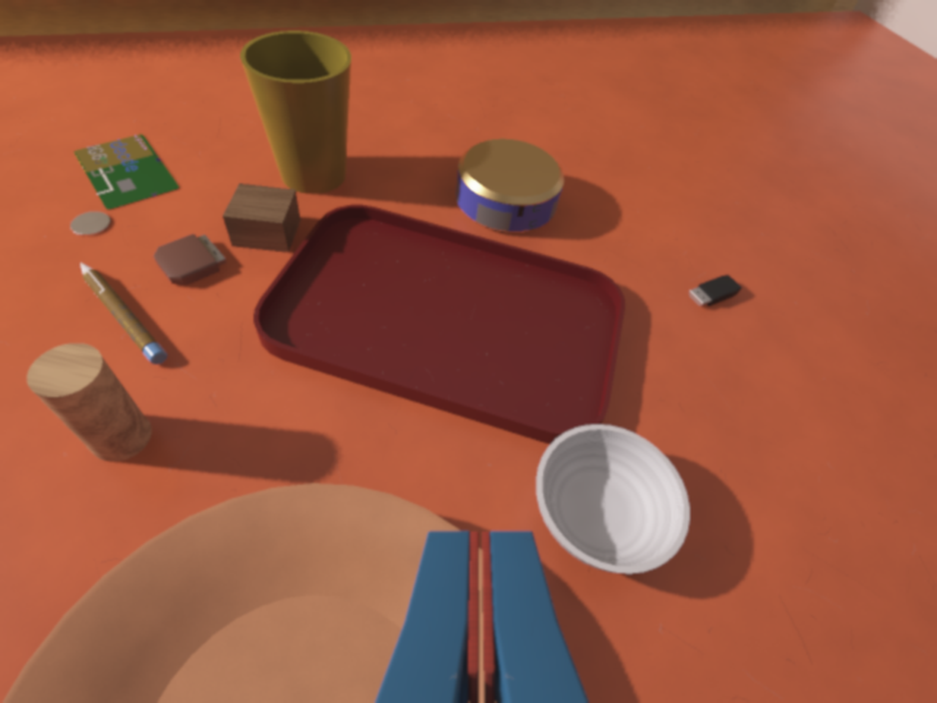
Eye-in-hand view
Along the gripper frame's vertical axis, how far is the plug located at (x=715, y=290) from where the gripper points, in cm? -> Relative to where the jaws point in the wrist view, the plug located at (x=715, y=290) is 0.7 cm up.
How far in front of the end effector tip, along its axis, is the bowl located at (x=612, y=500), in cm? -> Looking down the gripper's axis, the fingertips are behind the bowl located at (x=612, y=500) by 16.2 cm.
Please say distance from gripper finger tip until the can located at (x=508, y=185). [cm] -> From the fingertips, the distance to the can located at (x=508, y=185) comes to 34.1 cm.
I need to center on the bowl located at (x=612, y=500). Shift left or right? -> To grasp the bowl located at (x=612, y=500), the jaws have to slide right.
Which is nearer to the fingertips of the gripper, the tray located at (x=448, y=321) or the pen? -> Between the tray and the pen, the end effector is closest to the tray.
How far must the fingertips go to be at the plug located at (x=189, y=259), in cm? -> Distance from the fingertips to the plug located at (x=189, y=259): 33.1 cm.
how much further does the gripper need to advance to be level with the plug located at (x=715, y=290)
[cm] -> The forward distance from the fingertips along the tool axis to the plug located at (x=715, y=290) is 30.0 cm.
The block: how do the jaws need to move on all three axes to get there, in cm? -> To land the fingertips on the block, translate the gripper 14.9 cm to the left, 6.0 cm up and 28.1 cm forward.
